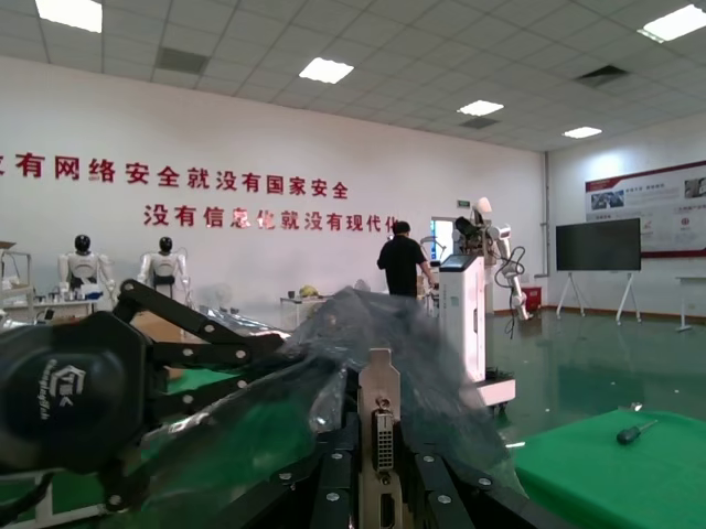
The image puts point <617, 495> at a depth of 2.6 feet.
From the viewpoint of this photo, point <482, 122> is 22.5 feet away.
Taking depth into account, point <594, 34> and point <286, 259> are 14.8 feet apart.
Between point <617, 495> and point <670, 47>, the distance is 18.9 feet.
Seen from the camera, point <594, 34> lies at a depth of 14.8 feet.
